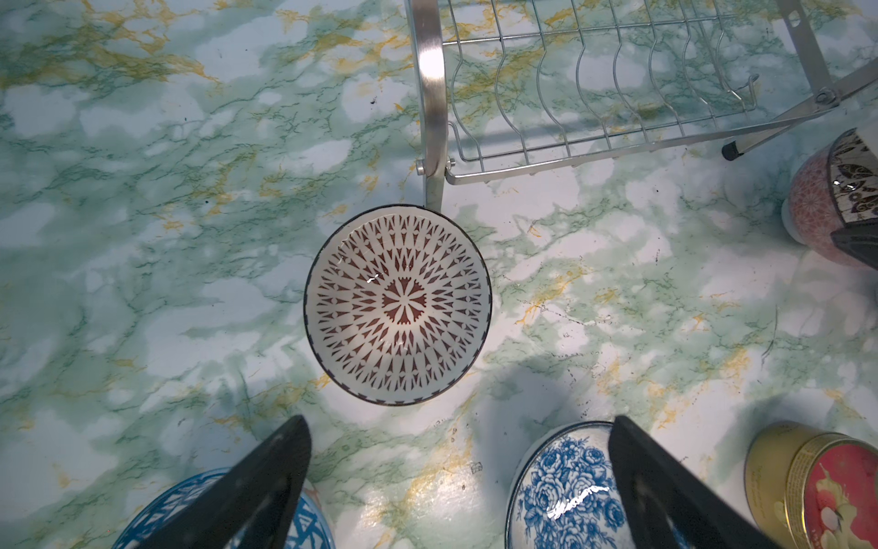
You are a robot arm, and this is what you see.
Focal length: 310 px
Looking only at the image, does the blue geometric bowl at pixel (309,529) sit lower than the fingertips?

Yes.

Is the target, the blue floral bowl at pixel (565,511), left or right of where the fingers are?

right

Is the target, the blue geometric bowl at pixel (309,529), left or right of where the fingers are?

left

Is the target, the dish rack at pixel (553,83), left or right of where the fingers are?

right

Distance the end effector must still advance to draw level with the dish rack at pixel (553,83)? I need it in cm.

27.7

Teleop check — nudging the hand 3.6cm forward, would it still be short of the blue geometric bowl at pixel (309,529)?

No.

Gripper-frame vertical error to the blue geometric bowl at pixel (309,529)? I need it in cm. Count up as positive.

-11.1

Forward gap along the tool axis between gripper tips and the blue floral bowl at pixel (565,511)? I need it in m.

0.061

